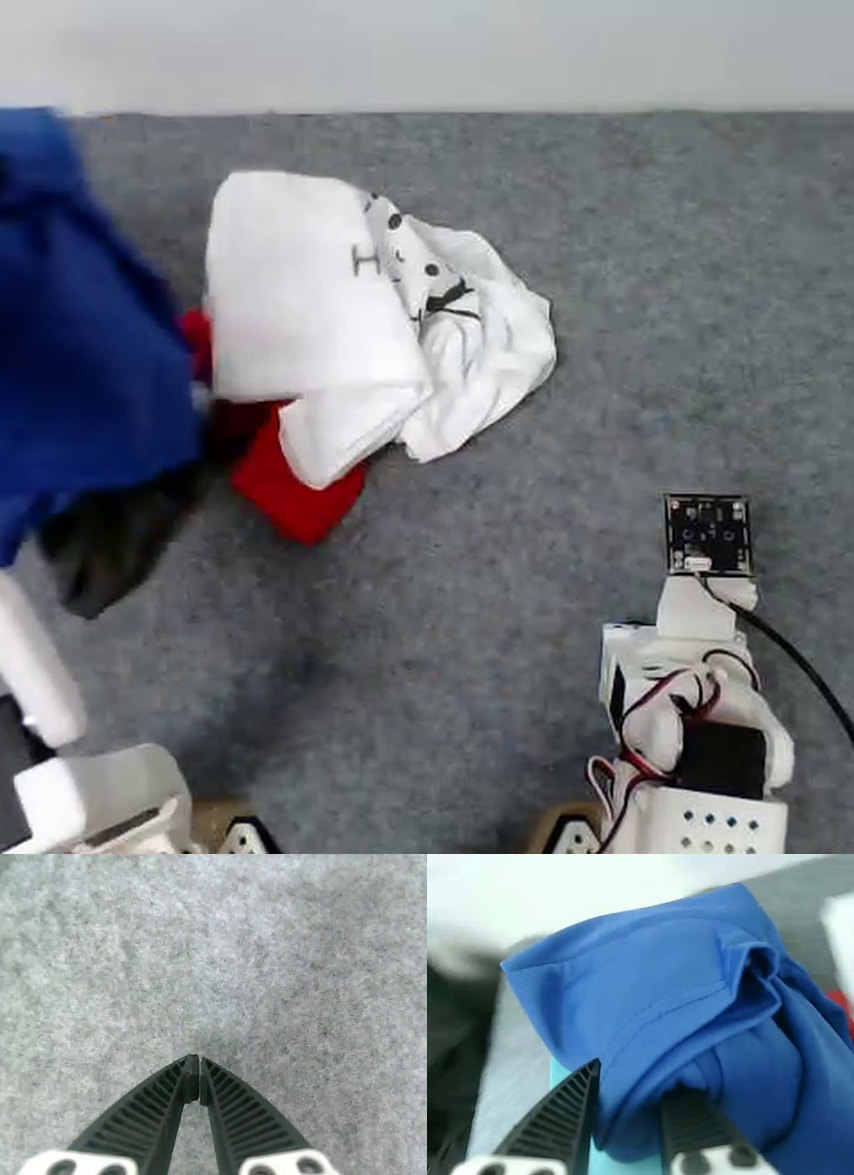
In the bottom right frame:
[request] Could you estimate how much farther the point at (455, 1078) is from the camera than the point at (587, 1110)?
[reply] approx. 41.3 centimeters
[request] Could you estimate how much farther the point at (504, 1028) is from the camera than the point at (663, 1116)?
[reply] approx. 41.0 centimeters
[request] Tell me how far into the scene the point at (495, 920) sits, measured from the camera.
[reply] approx. 51.7 centimeters
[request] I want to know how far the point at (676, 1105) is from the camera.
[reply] approx. 10.0 centimeters
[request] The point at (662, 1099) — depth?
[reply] approx. 10.4 centimeters
